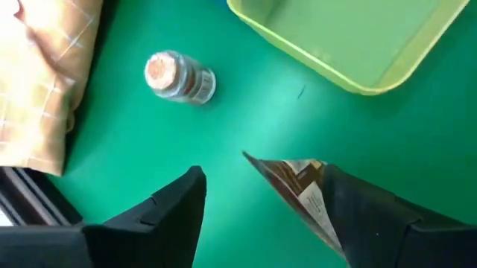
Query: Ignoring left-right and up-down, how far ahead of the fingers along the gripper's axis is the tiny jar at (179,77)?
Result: Approximately 112 millimeters.
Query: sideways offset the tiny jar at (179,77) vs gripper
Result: Left 63 millimeters.
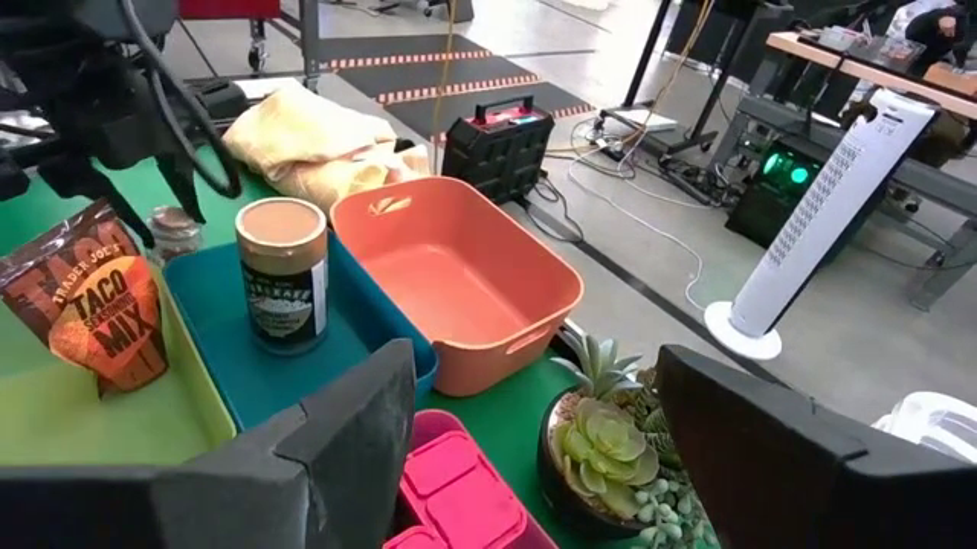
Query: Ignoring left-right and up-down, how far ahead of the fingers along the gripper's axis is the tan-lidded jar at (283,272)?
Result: Approximately 213 millimeters.
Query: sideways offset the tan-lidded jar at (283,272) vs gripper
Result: Left 152 millimeters.
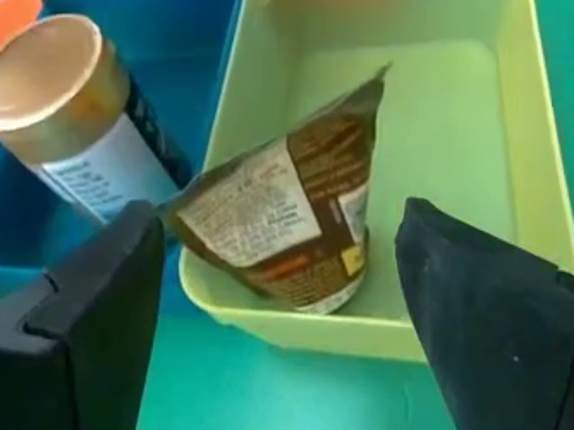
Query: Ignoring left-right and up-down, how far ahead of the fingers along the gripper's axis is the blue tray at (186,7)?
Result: Approximately 259 millimeters.
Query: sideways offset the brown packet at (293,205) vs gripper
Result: Right 14 millimeters.
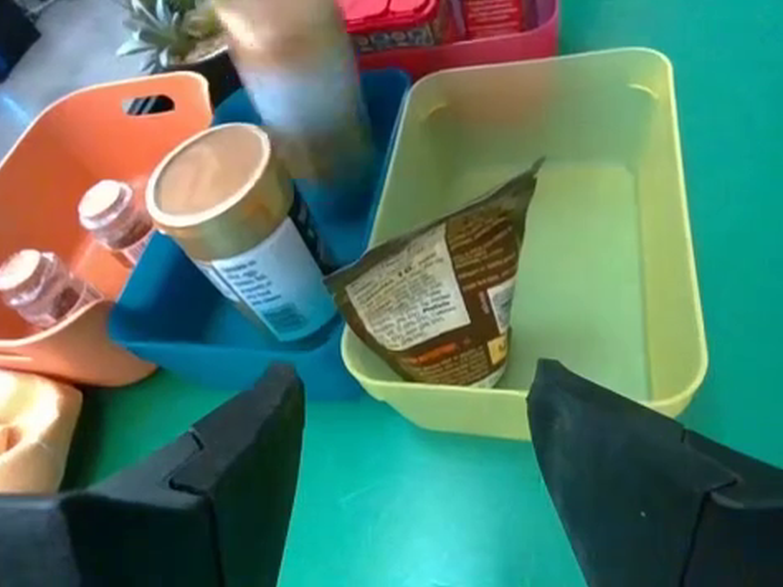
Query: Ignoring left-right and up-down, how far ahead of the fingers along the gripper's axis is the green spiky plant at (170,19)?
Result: Approximately 355 millimeters.
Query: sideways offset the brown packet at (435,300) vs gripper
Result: Right 18 millimeters.
